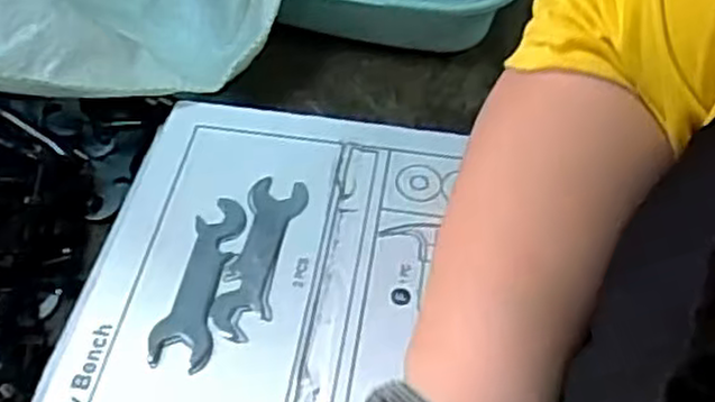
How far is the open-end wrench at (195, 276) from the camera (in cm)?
40.2
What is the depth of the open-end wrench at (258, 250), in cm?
41.8
